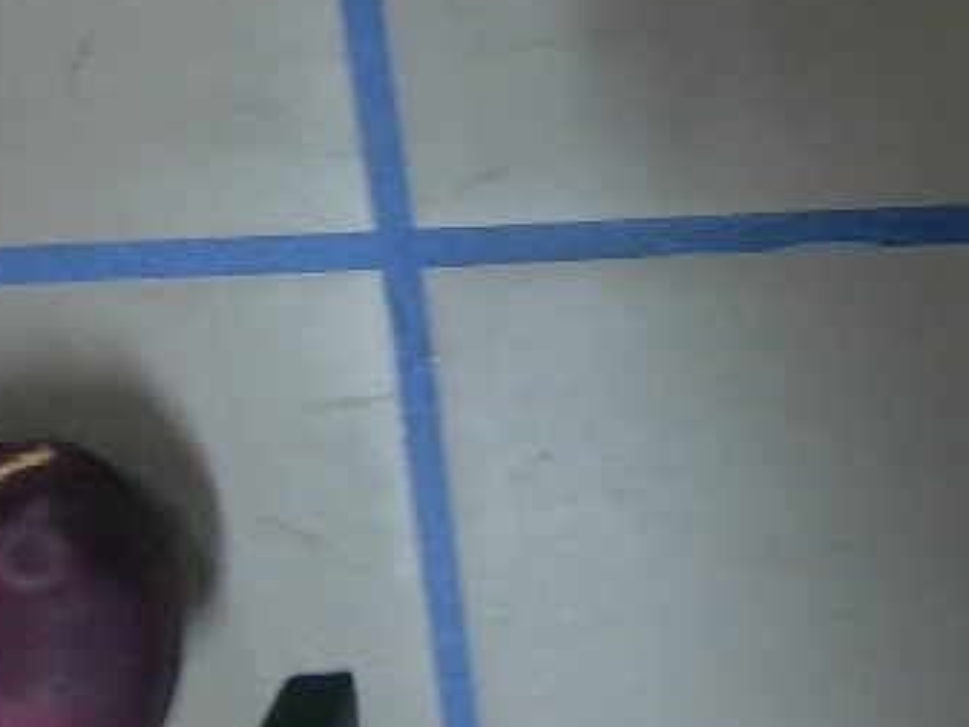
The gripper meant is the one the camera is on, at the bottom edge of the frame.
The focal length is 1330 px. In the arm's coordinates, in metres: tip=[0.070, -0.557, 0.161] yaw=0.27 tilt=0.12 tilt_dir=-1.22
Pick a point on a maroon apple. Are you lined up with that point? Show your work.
Maroon apple: pixel (4, 630)
Where the gripper would land: (703, 301)
Offset right in the image ≈ -0.154 m
Offset up in the image ≈ -0.056 m
Image right, in the arm's axes = (cos(yaw), sin(yaw)) = (cos(0.27), sin(0.27)) = (0.964, 0.267)
Image up, in the arm's axes = (-sin(yaw), cos(yaw)) = (-0.267, 0.964)
Move = offset right * image right + offset up * image up = -0.154 * (0.964, 0.267) + (-0.056) * (-0.267, 0.964) = (-0.134, -0.095) m
Goal = tip + move = (0.070, -0.557) + (-0.134, -0.095) = (-0.064, -0.652) m
Length of the move = sqrt((-0.134)^2 + (-0.095)^2) = 0.164 m
Lined up (within 0.02 m)? 0.164 >= 0.02, so no
